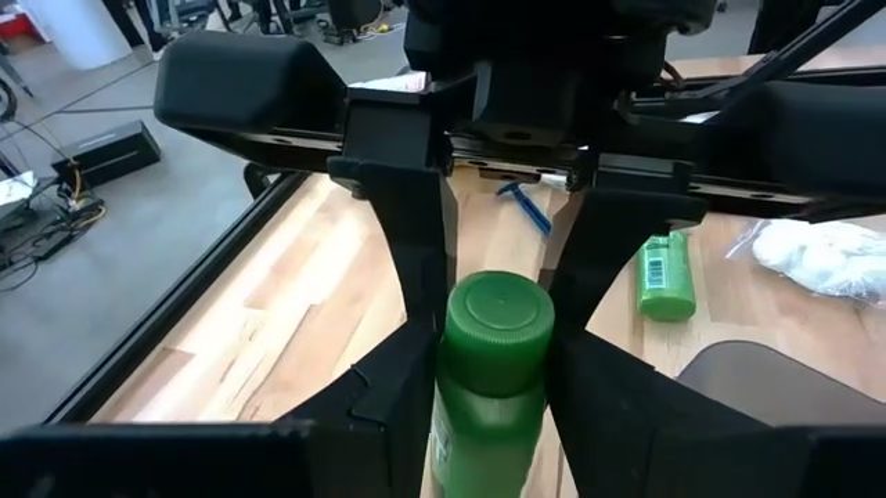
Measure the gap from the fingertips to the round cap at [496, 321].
Around 0.018 m to the round cap at [496, 321].
